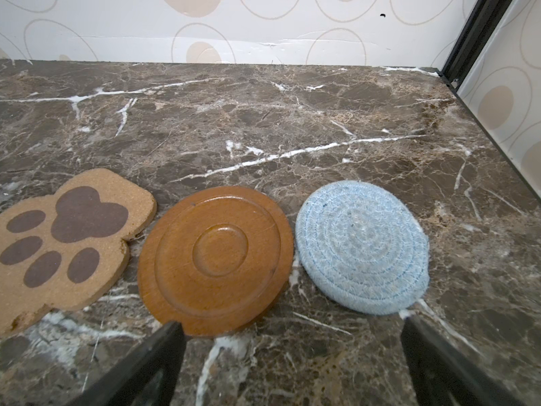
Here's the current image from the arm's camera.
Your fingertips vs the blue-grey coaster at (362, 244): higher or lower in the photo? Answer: Lower.
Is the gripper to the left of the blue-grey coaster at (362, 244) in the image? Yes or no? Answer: Yes.
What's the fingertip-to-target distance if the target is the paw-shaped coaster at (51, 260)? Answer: 0.184m.
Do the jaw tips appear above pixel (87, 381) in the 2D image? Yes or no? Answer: Yes.
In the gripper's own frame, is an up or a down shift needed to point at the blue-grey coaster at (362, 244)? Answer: Down.
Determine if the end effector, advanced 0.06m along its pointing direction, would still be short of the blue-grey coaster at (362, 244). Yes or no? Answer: Yes.
